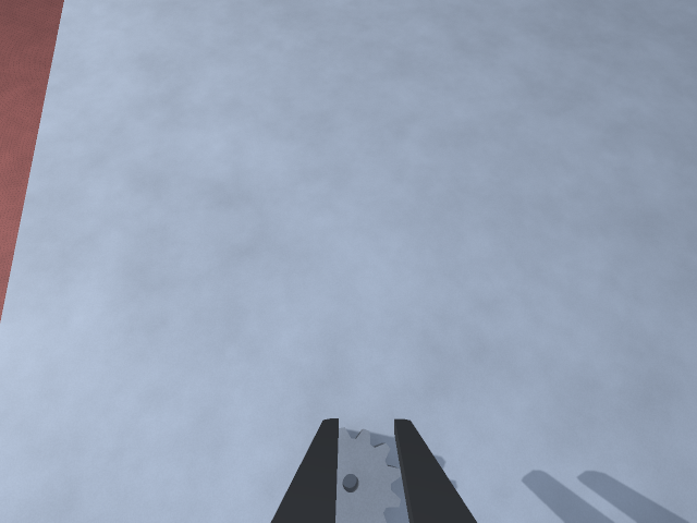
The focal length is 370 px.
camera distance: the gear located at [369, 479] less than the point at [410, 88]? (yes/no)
yes
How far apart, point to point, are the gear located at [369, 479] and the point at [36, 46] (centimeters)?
190.4 cm
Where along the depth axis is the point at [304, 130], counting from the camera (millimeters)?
319 mm
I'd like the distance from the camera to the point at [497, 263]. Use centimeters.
26.8 cm
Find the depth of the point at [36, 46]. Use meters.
1.383 m
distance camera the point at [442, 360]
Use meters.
0.237 m
